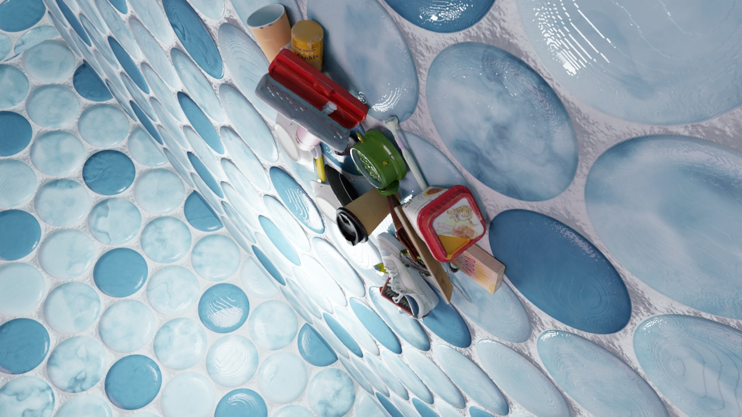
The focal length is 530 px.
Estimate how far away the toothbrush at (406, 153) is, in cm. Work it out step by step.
Edges: (389, 117), (425, 189)
Physical size across the view: about 15.3 cm
Size in the image = sqrt((425 - 389)^2 + (189 - 117)^2) = 80 px
Depth = focal length * physical size / size in the image = 530 * 15.3 / 80 = 101.4 cm
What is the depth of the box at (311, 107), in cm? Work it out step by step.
Edges: (270, 62), (359, 125)
Physical size across the view: about 20.3 cm
Size in the image = sqrt((359 - 270)^2 + (125 - 62)^2) = 109 px
Depth = focal length * physical size / size in the image = 530 * 20.3 / 109 = 98.7 cm
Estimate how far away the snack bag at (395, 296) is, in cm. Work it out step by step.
Edges: (375, 268), (419, 318)
Physical size across the view: about 18.5 cm
Size in the image = sqrt((419 - 375)^2 + (318 - 268)^2) = 67 px
Depth = focal length * physical size / size in the image = 530 * 18.5 / 67 = 146.3 cm
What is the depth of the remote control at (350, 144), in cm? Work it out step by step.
Edges: (337, 154), (358, 137)
Physical size across the view: about 6.0 cm
Size in the image = sqrt((358 - 337)^2 + (154 - 137)^2) = 27 px
Depth = focal length * physical size / size in the image = 530 * 6.0 / 27 = 117.8 cm
